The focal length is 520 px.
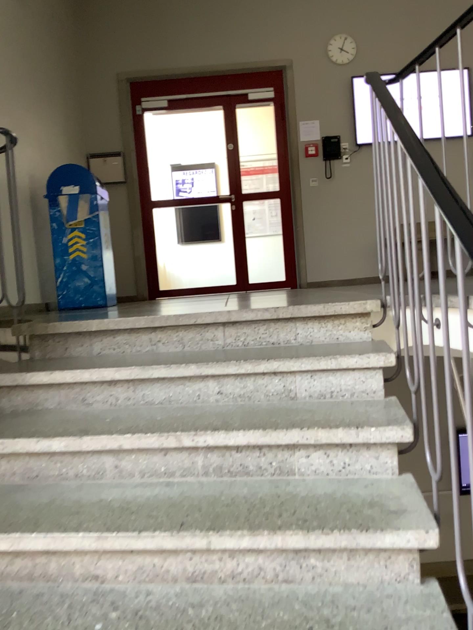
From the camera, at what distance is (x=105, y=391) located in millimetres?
2010

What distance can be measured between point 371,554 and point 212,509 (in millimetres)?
429

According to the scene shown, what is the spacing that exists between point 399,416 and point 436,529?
40cm

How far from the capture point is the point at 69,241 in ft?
12.8

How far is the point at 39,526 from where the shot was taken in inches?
56.7

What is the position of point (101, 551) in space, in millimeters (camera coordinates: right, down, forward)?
(-367, 665, 1427)

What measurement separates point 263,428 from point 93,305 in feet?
8.40

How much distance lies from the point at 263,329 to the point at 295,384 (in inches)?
14.9

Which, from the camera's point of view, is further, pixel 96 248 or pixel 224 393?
pixel 96 248

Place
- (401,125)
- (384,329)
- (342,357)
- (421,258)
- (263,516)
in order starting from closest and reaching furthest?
1. (421,258)
2. (263,516)
3. (401,125)
4. (342,357)
5. (384,329)

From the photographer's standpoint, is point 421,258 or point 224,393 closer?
point 421,258

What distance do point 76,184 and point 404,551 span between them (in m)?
3.48

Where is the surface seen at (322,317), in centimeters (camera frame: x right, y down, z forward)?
(36, 4, 218)

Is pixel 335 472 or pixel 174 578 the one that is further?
pixel 335 472

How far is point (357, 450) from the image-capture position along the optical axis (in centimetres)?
160

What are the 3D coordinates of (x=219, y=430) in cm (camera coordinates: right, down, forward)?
(-5, 40, 169)

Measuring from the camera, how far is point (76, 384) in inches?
80.7

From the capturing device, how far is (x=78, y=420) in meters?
1.86

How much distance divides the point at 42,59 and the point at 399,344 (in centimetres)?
396

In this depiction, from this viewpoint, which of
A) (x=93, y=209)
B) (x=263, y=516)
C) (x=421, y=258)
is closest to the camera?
(x=421, y=258)

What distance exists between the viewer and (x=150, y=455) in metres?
1.70

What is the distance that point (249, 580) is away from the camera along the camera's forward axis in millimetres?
1319

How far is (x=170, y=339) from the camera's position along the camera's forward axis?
2264mm
